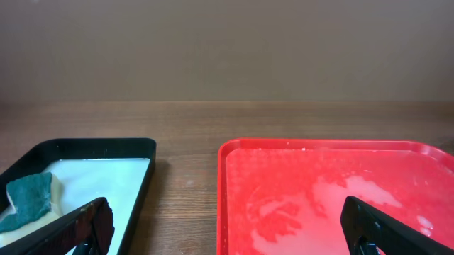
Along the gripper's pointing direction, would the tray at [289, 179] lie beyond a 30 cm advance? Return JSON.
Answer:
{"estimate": false}
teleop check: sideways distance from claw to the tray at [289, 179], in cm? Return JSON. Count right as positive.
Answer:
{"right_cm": 9.6}
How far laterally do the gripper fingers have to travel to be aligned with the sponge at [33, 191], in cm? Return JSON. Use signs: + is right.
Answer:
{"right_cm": -24.4}
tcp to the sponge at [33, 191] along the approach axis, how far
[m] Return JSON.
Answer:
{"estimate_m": 0.152}
